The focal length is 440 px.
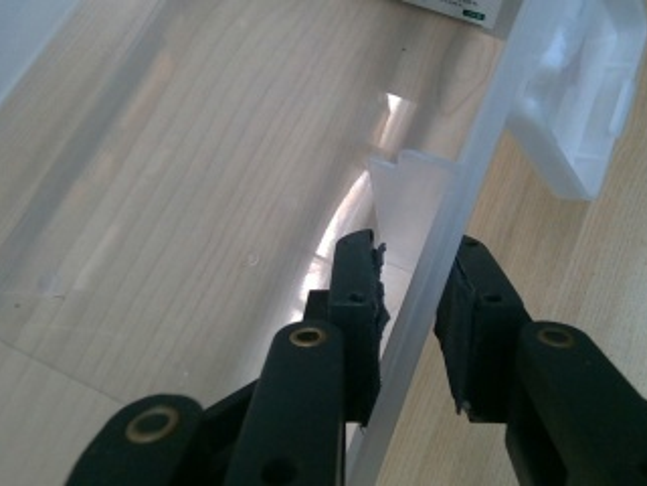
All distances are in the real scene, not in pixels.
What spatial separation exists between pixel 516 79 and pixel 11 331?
21.6 centimetres

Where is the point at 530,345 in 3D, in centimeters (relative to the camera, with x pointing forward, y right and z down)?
(6.7, 3.3, 1.6)

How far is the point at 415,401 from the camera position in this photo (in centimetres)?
16.3

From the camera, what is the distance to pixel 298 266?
0.184 m

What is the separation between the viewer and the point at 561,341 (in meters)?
0.068

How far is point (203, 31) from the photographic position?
0.225 meters

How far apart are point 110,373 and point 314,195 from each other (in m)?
0.110

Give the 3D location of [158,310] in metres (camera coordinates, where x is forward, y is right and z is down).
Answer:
(0.189, -0.068, 0.028)

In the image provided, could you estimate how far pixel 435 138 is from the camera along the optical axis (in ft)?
0.624

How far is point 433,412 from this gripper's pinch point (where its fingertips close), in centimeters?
7.7

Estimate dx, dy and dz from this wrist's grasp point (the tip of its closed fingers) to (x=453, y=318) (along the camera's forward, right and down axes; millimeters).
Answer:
(-28, 6, 7)

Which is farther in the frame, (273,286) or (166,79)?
(166,79)

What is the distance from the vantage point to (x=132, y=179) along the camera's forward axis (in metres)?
0.208

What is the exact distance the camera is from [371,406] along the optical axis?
0.260 ft

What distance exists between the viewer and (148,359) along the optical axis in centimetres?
18.4

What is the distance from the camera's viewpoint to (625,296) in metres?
0.161

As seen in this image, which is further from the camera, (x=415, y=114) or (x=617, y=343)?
(x=415, y=114)

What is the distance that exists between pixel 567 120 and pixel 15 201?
0.761 ft

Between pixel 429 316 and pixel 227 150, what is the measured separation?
148 mm

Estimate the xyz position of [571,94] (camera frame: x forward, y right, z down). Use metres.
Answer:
(0.121, 0.072, -0.043)

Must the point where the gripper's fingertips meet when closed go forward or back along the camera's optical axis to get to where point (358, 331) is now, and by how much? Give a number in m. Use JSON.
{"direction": "back", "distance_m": 0.035}

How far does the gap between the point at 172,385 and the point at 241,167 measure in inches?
3.77

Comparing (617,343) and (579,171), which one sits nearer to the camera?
(579,171)

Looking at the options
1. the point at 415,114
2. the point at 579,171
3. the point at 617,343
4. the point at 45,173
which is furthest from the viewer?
the point at 45,173

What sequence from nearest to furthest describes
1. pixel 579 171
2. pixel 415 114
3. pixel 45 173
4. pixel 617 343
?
pixel 579 171
pixel 617 343
pixel 415 114
pixel 45 173

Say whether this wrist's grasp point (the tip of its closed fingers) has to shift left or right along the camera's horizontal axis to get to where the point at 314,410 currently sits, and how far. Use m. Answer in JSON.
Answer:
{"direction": "left", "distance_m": 0.021}
